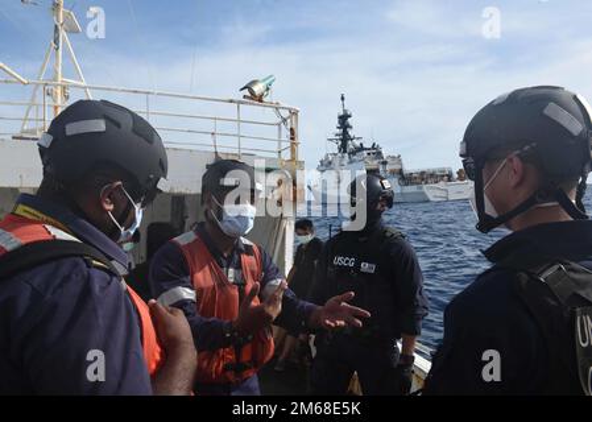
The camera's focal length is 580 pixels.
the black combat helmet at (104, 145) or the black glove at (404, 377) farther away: the black glove
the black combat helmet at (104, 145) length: 0.27 m
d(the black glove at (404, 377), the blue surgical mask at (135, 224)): 1.56 m
